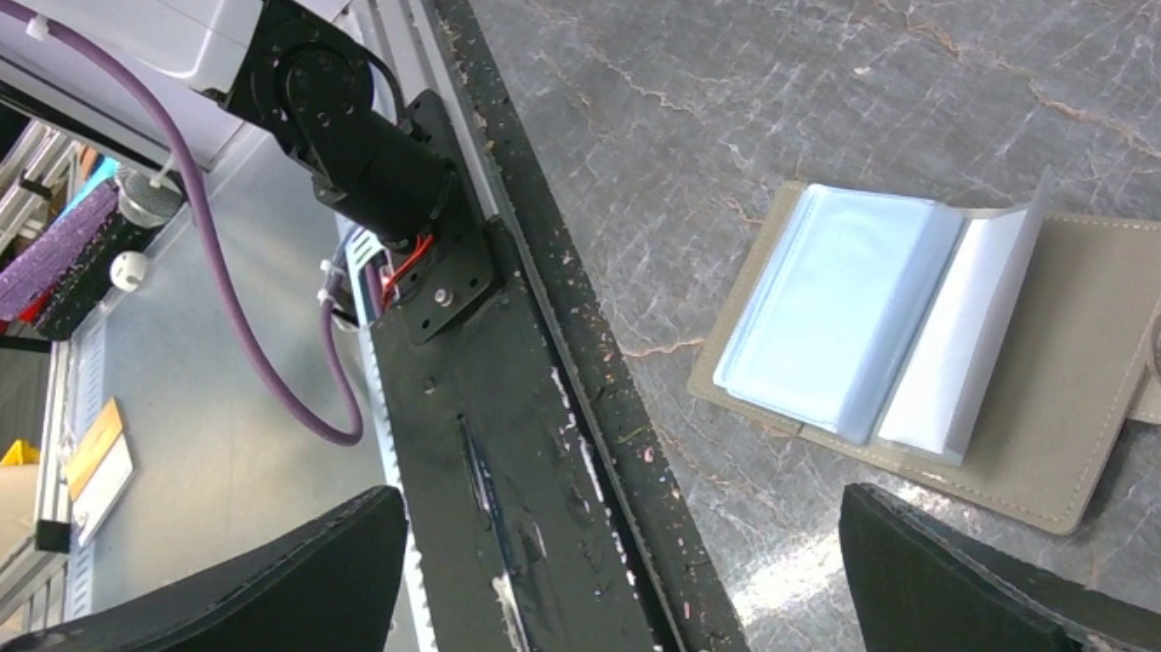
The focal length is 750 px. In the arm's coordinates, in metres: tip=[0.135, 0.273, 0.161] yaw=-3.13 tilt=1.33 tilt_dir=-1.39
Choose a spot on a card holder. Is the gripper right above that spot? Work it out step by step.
Card holder: pixel (1106, 359)
Spot straight below the gripper: (857, 598)
Error right in the image ≈ 0.091 m
Error up in the image ≈ 0.065 m
Image right, in the arm's axes = (cos(yaw), sin(yaw)) = (cos(-3.13), sin(-3.13)) = (-1.000, -0.012)
Image up, in the arm's axes = (-sin(yaw), cos(yaw)) = (0.012, -1.000)
Move = error right * image right + error up * image up = 0.091 * (-1.000, -0.012) + 0.065 * (0.012, -1.000) = (-0.090, -0.066) m
Target = tip + move = (0.135, 0.273) + (-0.090, -0.066) = (0.045, 0.207) m
Distance to move = sqrt((-0.090)^2 + (-0.066)^2) = 0.112 m
Lined up (within 0.02 m)? 0.112 >= 0.02, so no
